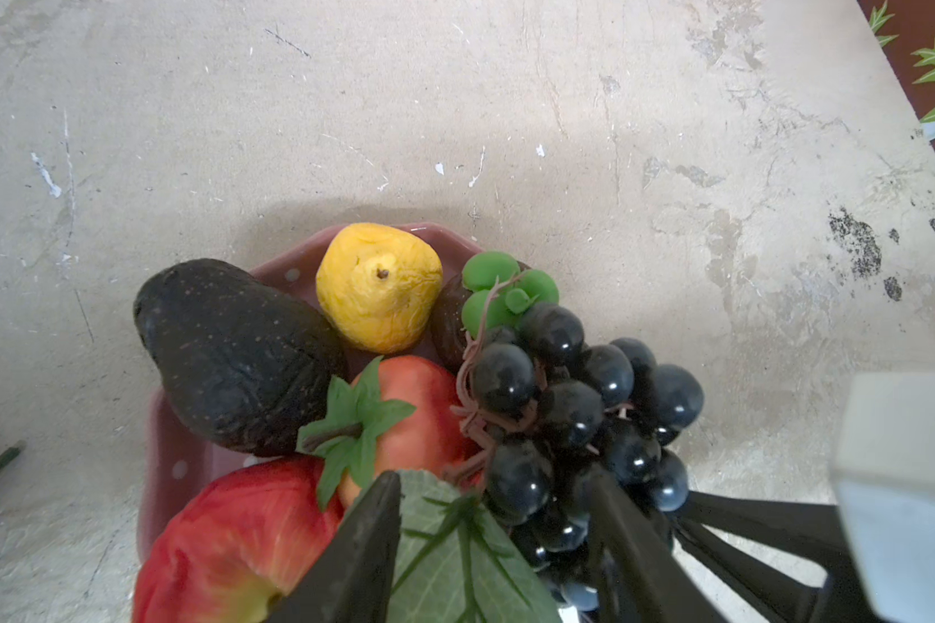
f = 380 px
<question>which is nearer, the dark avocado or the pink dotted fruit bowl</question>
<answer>dark avocado</answer>
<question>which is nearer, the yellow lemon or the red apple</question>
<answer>red apple</answer>
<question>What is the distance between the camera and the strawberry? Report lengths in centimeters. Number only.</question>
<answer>13.4</answer>
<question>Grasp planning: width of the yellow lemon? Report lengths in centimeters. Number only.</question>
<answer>4.9</answer>
